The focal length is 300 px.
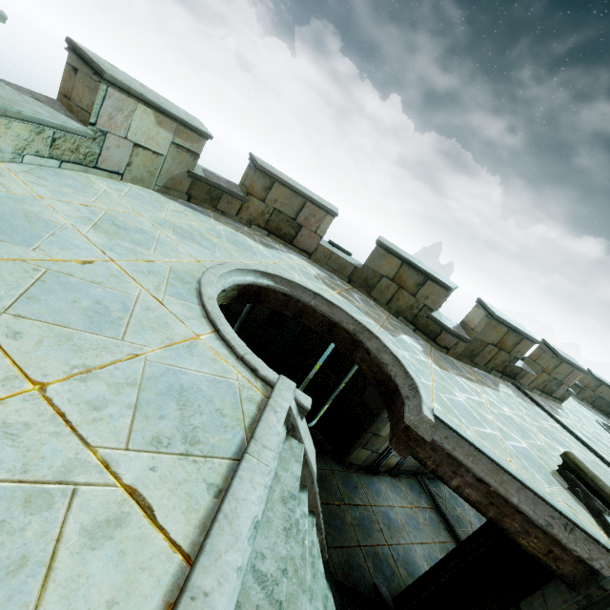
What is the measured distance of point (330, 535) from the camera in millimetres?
6914

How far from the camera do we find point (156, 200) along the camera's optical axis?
17.9ft

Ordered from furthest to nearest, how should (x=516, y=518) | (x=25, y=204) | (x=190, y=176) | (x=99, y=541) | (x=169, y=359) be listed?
(x=190, y=176) > (x=516, y=518) > (x=25, y=204) > (x=169, y=359) > (x=99, y=541)

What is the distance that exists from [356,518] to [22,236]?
8.68 meters

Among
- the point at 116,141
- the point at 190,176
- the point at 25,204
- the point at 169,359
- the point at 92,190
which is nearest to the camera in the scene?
the point at 169,359

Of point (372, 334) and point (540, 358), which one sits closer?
point (372, 334)

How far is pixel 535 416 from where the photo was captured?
23.6 feet

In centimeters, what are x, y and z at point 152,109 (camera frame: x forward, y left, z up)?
(497, 248, 319)

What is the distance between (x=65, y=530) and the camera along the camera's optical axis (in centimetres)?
121

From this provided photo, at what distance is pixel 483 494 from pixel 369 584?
4.56 meters

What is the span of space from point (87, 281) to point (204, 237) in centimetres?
276

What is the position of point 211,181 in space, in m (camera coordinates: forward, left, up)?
(6.53, 2.01, 2.64)

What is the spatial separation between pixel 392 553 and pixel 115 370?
849 centimetres

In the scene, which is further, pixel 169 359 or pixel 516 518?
pixel 516 518

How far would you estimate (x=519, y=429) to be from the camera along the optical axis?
18.7 ft

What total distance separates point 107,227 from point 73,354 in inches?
88.2

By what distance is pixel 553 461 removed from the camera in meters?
5.15

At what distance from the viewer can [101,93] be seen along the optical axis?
421cm

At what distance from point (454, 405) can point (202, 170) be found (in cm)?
671

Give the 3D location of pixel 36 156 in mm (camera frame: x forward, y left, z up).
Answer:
(3898, 3429, 1894)

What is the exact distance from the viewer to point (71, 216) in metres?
3.33

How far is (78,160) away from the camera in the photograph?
4.48 m

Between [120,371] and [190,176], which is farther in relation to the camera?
[190,176]
